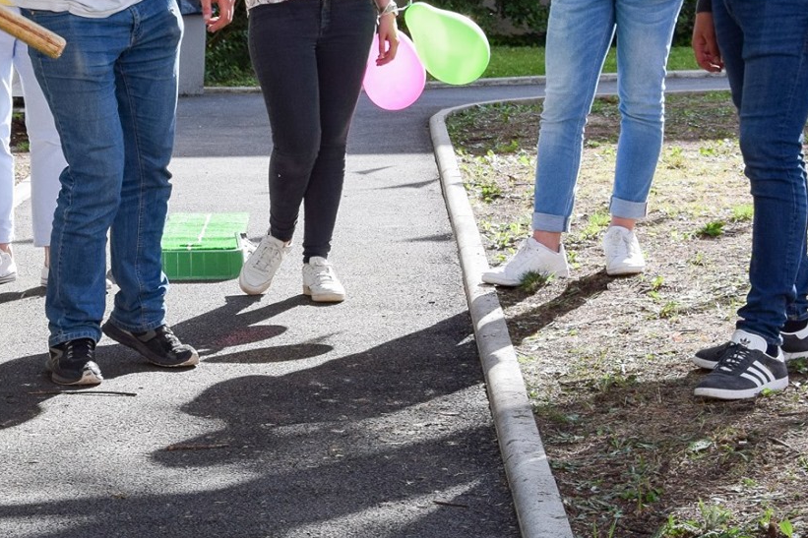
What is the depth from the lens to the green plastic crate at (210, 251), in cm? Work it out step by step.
Edges: (162, 245), (248, 245)
Actual size across the view ≈ 34.6 cm
Size in the image = 248 − 162 = 86 px
Focal length ≈ 1820 px
Distance = focal length × actual size / size in the image = 1820 × 34.6 / 86 = 732.2 cm
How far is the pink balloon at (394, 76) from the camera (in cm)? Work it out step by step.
Edges: (368, 98), (420, 57)
Actual size across the view ≈ 30.4 cm
Size in the image = √((420 − 368)² + (98 − 57)²) = 66 px
Distance = focal length × actual size / size in the image = 1820 × 30.4 / 66 = 838.3 cm
